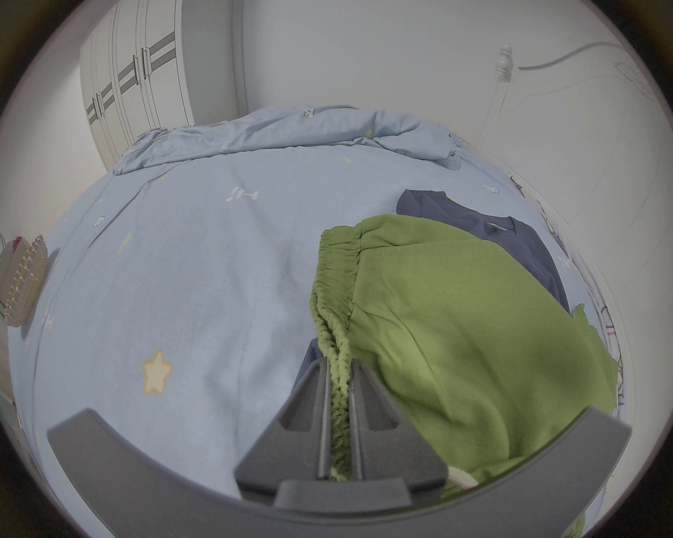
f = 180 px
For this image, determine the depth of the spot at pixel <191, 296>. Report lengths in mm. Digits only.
134

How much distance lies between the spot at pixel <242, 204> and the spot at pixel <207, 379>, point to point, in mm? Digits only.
207

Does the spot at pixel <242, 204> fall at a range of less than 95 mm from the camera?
No.

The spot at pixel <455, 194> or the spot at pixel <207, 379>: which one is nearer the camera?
spot at pixel <207, 379>

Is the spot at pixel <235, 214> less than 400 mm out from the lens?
Yes.

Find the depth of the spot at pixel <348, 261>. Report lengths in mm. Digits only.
129

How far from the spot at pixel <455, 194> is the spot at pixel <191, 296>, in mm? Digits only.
415

